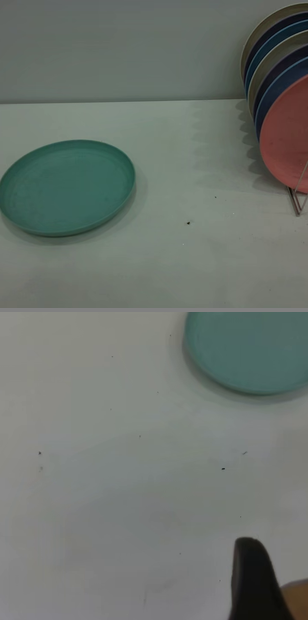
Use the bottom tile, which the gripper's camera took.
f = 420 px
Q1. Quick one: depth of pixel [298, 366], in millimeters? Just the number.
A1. 511

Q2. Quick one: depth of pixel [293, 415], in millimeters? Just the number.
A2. 489

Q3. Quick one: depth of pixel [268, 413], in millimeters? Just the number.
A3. 492

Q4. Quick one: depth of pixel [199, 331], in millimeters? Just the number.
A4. 545

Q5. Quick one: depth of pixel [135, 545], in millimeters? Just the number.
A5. 434

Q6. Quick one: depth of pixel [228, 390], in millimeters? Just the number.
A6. 512

